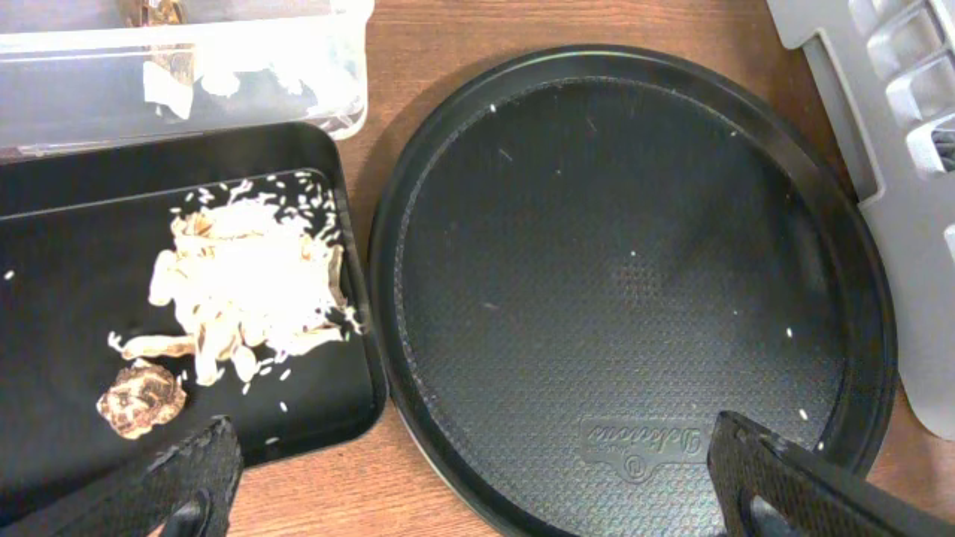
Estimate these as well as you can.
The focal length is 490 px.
The separation between the fingertips and the flat black tray @ (x=88, y=224) measures 12.3 inches.
